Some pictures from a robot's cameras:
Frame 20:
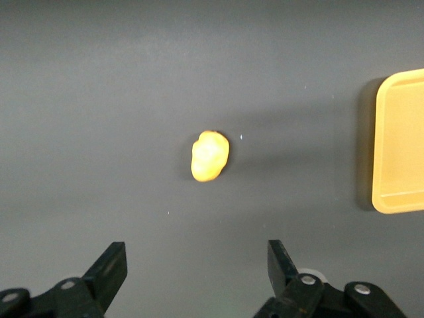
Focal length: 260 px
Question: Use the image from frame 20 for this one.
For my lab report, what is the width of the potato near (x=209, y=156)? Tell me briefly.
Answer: It's about 2.6 in across.

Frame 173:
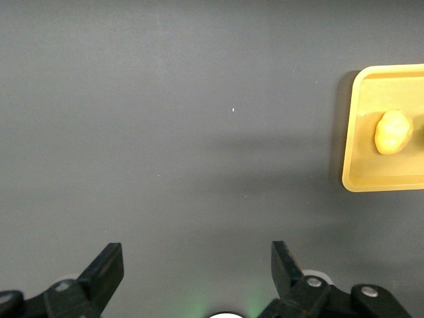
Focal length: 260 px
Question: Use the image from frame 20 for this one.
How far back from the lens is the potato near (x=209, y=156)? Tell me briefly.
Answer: 17.5 in.

